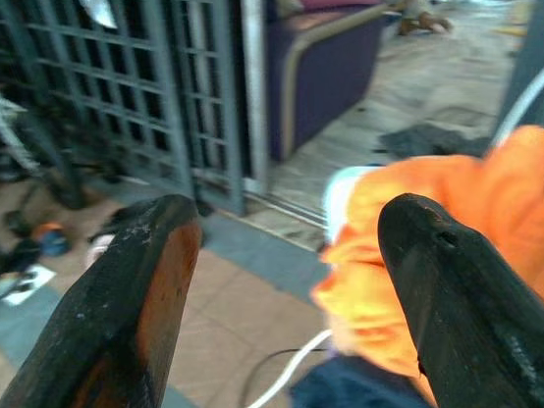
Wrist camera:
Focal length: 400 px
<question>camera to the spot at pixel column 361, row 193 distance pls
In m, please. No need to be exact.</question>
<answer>0.31 m</answer>
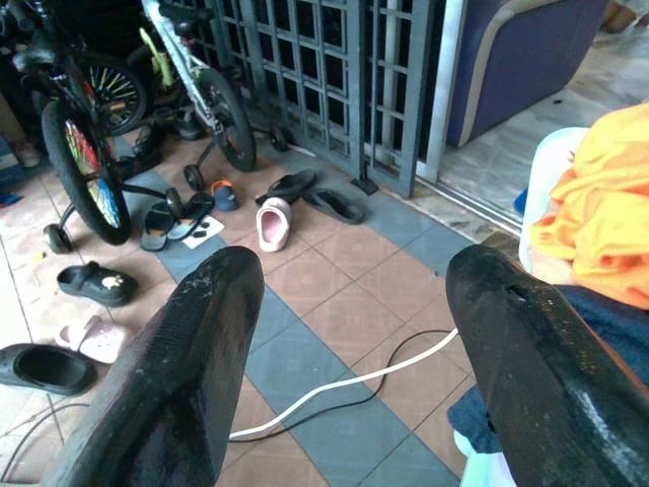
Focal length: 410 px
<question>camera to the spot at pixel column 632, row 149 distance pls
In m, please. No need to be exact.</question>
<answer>0.28 m</answer>
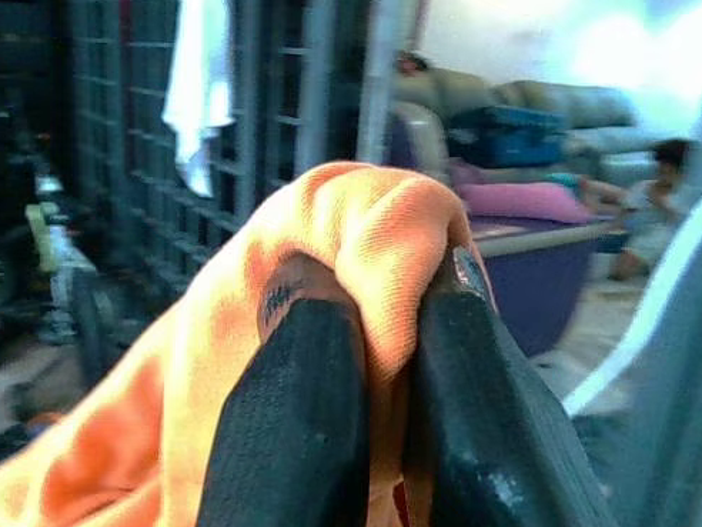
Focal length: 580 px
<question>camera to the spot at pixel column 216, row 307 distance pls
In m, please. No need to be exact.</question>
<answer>0.11 m</answer>
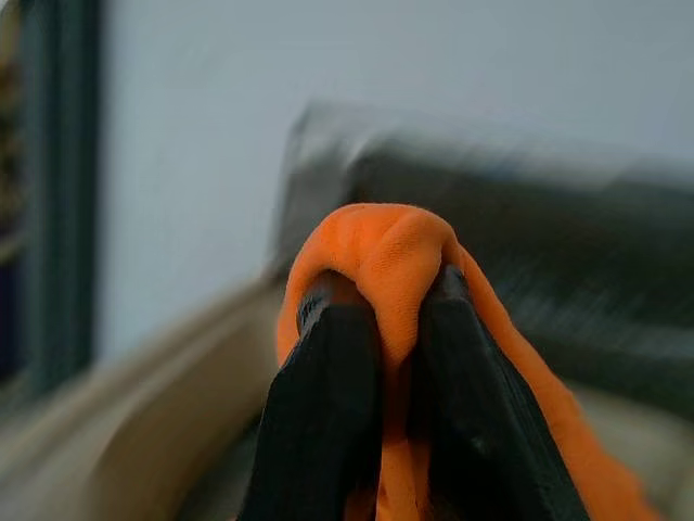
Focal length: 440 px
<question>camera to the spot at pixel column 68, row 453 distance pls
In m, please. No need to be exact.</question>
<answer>0.20 m</answer>
